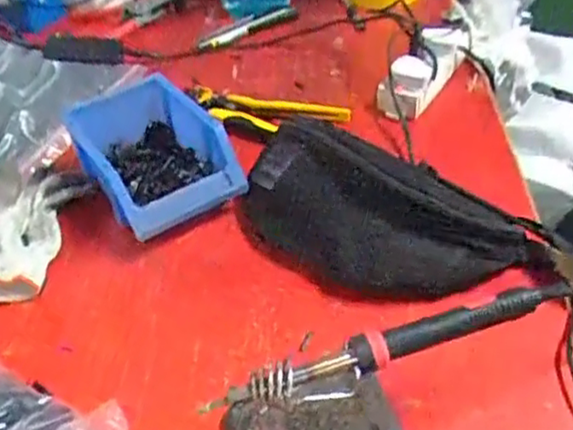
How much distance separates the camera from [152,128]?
736 millimetres

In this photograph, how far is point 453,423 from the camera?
47.8 centimetres

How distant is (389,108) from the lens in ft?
2.430

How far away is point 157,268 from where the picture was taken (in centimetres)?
58.6

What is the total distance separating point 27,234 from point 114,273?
116 millimetres

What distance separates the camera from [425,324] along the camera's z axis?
0.427 meters

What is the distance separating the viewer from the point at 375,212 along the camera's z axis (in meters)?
0.559

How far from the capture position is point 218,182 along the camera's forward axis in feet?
2.082

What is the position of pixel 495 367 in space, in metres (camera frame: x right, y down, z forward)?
(0.168, 0.122, 0.532)

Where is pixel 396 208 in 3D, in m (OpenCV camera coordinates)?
(0.093, -0.005, 0.554)

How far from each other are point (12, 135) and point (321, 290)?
0.389 meters

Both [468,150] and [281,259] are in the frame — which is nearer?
[281,259]

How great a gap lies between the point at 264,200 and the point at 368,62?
0.730 feet

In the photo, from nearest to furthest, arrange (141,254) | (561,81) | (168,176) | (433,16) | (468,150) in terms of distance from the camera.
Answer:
(141,254)
(168,176)
(468,150)
(433,16)
(561,81)

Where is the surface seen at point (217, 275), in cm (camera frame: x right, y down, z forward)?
(-6.2, 5.3, 58.3)

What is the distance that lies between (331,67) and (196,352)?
431 millimetres

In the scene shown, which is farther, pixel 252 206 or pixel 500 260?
pixel 252 206

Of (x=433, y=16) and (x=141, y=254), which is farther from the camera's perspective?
(x=433, y=16)

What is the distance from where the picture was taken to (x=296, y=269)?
0.603 metres

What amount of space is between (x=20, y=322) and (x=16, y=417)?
12.3cm

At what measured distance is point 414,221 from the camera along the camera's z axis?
1.827 ft

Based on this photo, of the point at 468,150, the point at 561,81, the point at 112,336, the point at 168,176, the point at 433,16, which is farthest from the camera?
the point at 561,81

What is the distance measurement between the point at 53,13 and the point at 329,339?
71.1cm
